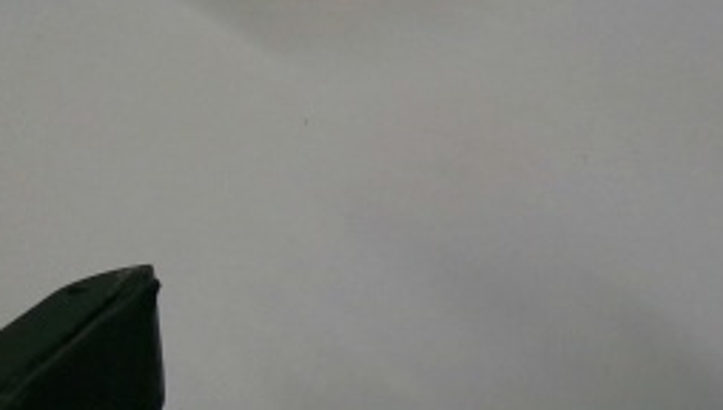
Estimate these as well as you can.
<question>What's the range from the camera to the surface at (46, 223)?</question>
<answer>9 in</answer>
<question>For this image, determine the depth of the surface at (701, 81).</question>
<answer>9 in</answer>
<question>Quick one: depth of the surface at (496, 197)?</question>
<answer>8 in</answer>
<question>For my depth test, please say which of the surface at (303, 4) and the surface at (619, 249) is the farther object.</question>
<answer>the surface at (303, 4)</answer>
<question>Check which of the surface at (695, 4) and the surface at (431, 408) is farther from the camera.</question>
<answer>the surface at (695, 4)</answer>
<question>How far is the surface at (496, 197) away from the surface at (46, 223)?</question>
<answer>6 in</answer>
